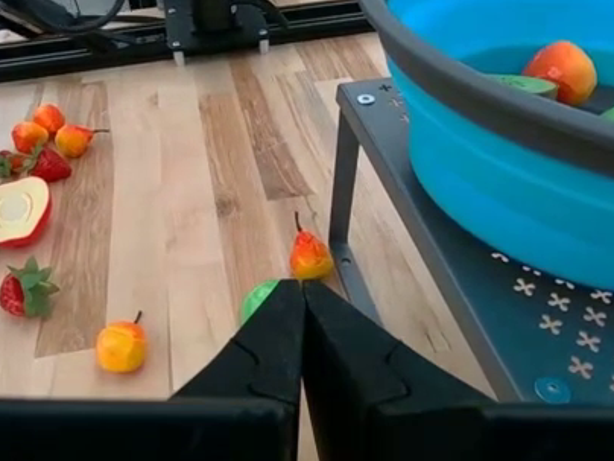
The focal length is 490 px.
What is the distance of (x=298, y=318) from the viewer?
0.084 meters

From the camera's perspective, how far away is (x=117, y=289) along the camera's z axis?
1.147ft

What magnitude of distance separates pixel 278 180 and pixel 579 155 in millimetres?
334

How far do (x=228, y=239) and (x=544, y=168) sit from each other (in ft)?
0.935

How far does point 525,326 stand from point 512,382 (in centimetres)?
2.2

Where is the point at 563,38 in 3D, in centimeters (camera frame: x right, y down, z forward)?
(12.6, -9.5, 25.5)

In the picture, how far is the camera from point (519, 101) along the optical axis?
0.118 meters

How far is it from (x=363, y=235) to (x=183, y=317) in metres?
0.153

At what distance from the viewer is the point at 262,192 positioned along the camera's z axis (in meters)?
0.428

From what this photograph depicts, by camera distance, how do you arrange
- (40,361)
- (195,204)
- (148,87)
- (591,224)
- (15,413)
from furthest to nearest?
(148,87)
(195,204)
(40,361)
(591,224)
(15,413)

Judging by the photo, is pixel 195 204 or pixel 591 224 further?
pixel 195 204

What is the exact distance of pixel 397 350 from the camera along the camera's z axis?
7.4 centimetres

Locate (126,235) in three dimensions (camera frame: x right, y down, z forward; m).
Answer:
(-0.146, 0.004, 0.389)

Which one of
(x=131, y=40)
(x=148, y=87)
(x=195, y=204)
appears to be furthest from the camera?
(x=131, y=40)

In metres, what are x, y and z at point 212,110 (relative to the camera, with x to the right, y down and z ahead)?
(-0.103, -0.129, 0.522)

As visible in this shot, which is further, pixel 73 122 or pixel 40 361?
pixel 73 122

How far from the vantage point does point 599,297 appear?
17.9cm

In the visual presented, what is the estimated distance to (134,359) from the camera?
294 millimetres

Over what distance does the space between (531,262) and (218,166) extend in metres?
0.328

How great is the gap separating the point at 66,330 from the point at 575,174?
314 mm

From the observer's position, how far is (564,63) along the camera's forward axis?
24.0 centimetres

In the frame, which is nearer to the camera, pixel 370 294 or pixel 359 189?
pixel 370 294

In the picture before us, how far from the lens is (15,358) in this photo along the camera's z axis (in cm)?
30.8
